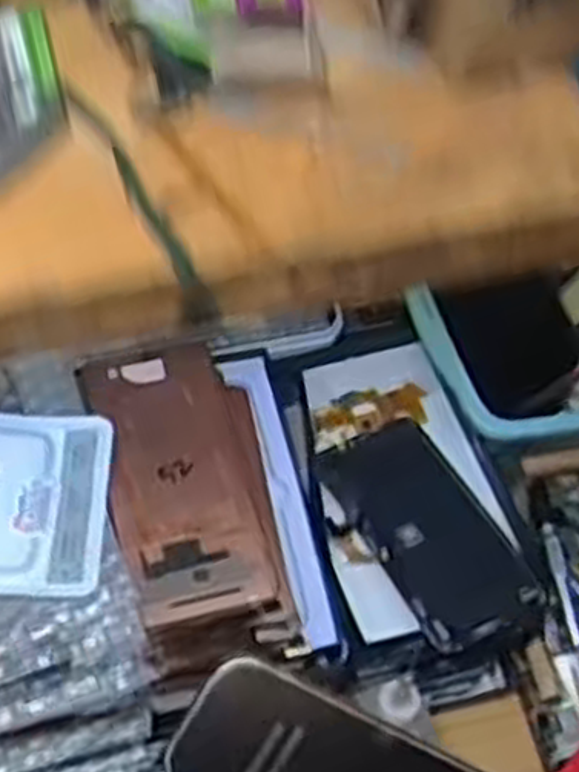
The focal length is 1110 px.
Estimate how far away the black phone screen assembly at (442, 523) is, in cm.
59.1
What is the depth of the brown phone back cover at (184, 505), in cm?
56.0
